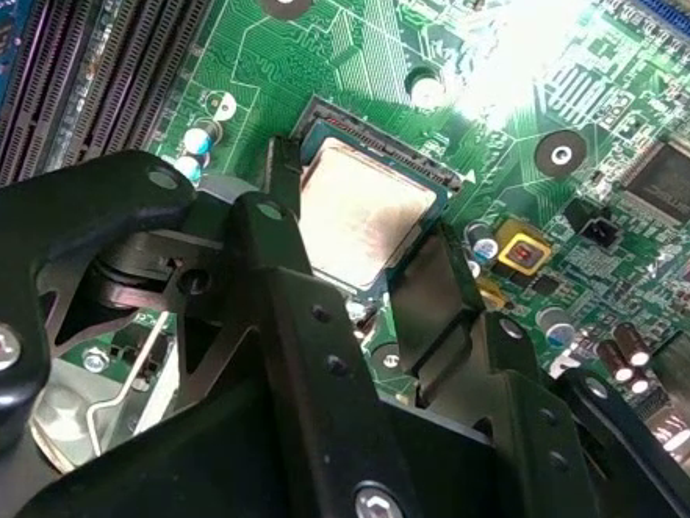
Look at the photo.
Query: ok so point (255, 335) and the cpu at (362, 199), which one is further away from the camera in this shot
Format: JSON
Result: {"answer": "cpu at (362, 199)"}
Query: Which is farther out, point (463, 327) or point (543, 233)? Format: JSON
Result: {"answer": "point (543, 233)"}
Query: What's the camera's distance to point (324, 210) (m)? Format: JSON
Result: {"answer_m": 0.149}
